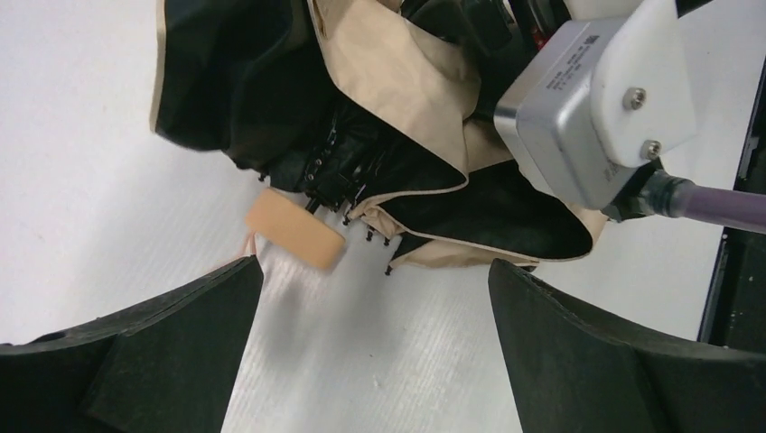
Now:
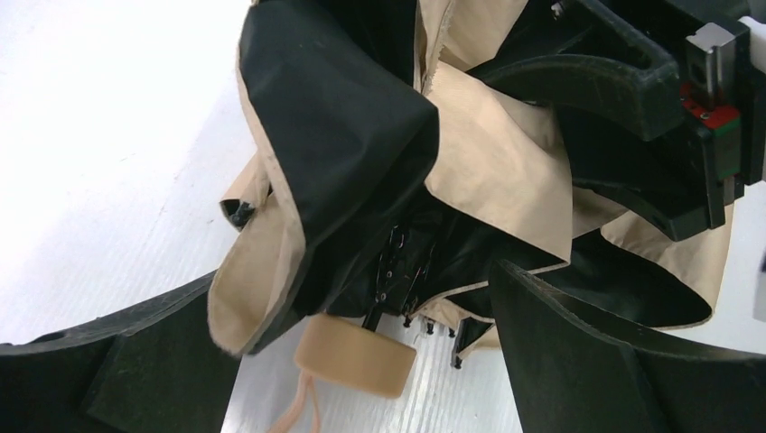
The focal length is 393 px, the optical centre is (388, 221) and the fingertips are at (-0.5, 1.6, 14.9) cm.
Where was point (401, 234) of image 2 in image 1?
[335, 135]
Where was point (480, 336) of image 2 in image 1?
[411, 250]
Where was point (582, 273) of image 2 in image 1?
[495, 205]
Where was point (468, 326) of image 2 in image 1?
[403, 241]
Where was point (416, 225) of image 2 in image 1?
[353, 135]
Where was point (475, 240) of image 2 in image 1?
[406, 161]
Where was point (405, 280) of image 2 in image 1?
[340, 178]
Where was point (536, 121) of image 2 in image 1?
[447, 54]
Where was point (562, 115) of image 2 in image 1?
[478, 59]
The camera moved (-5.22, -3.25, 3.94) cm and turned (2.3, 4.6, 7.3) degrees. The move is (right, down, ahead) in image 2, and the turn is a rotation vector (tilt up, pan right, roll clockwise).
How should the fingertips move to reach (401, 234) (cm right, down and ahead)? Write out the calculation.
Same point in image 1: (335, 135)
Lens distortion: small
With the camera's turn undone = (335, 135) rotated by (-2.3, -4.6, -7.3) degrees = (293, 160)
Parallax in x = 293 − 401 = -108 px
Pixels from centre = 293 − 388 = -95 px
Depth = (focal length × move right − pixels from centre × move ahead) ÷ parallax = (393 × (-5.22) − (-95) × 3.94) ÷ (-108) = (-2051.46 − (-374.3)) ÷ (-108) = -1677.16 ÷ (-108) = 15.5 cm
Right of the camera = (x − centre x) × depth ÷ focal length = (401 − 388) × 15.5 ÷ 393 = 0.5 cm
Down from the camera = (y − centre y) × depth ÷ focal length = (234 − 221) × 15.5 ÷ 393 = 0.5 cm
From the fingertips = (right, down, depth) − fingertips = (0.5, 0.5, 15.5) − (-0.5, 1.6, 14.9) = (1.0, -1.1, 0.6) cm
Between the fingers? maybe
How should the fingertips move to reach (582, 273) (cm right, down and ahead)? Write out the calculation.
Same point in image 1: (495, 205)
Lens distortion: small
With the camera's turn undone = (495, 205) rotated by (-2.3, -4.6, -7.3) degrees = (460, 210)
Parallax in x = 460 − 582 = -122 px
Pixels from centre = 460 − 388 = 72 px
Depth = (focal length × move right − pixels from centre × move ahead) ÷ parallax = (393 × (-5.22) − 72 × 3.94) ÷ (-122) = (-2051.46 − 283.68) ÷ (-122) = -2335.14 ÷ (-122) = 19.1 cm
Right of the camera = (x − centre x) × depth ÷ focal length = (582 − 388) × 19.1 ÷ 393 = 9.4 cm
Down from the camera = (y − centre y) × depth ÷ focal length = (273 − 221) × 19.1 ÷ 393 = 2.5 cm
From the fingertips = (right, down, depth) − fingertips = (9.4, 2.5, 19.1) − (-0.5, 1.6, 14.9) = (9.9, 0.9, 4.2) cm
Between the fingers? no
